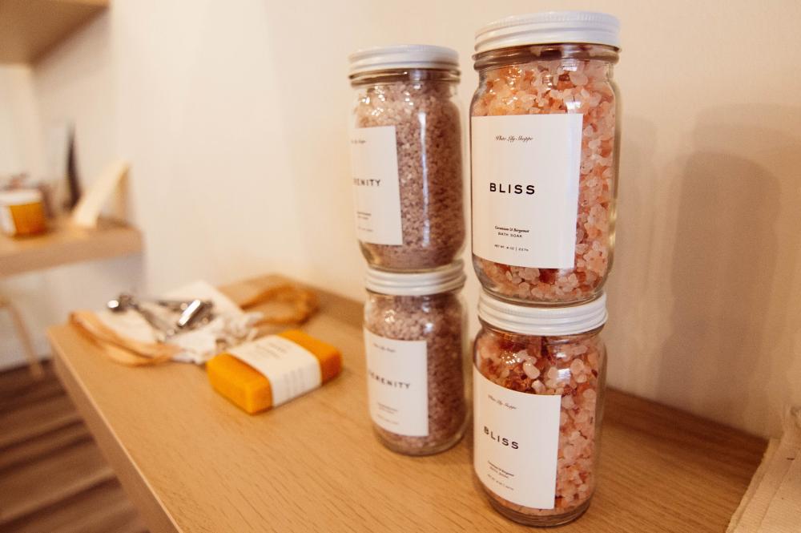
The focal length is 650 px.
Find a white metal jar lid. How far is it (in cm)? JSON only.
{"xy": [550, 30], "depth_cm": 31.7}
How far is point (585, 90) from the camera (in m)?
0.325
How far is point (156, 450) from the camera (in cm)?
47.2
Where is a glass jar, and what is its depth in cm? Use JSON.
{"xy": [545, 155], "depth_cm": 32.6}
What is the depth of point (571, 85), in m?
0.326
